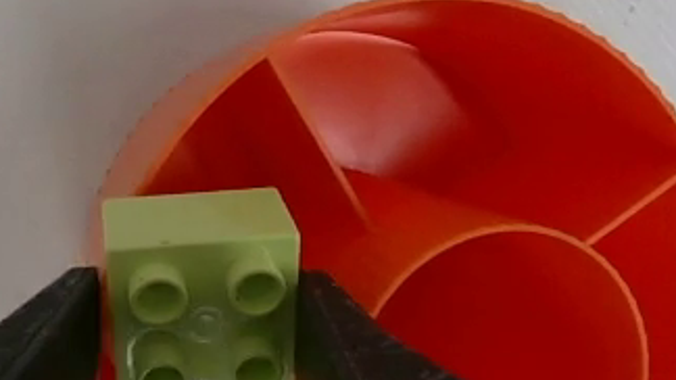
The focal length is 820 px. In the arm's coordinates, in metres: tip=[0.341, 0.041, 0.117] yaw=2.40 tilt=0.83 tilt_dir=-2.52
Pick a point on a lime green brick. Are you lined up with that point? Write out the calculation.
Lime green brick: pixel (203, 264)
Going straight down, the gripper lands at: (193, 286)
Gap right in the image ≈ 0.000 m
Gap up in the image ≈ 0.006 m
Image right, in the arm's axes = (cos(yaw), sin(yaw)) = (cos(2.40), sin(2.40)) = (-0.737, 0.675)
Image up, in the arm's axes = (-sin(yaw), cos(yaw)) = (-0.675, -0.737)
Move = gap right × image right + gap up × image up = 0.000 × (-0.737, 0.675) + 0.006 × (-0.675, -0.737) = (-0.004, -0.004) m
Goal = tip + move = (0.341, 0.041) + (-0.004, -0.004) = (0.337, 0.037) m
Distance to move = √((-0.004)² + (-0.004)²) = 0.006 m
Lined up (within 0.02 m)? 0.006 < 0.02, so yes
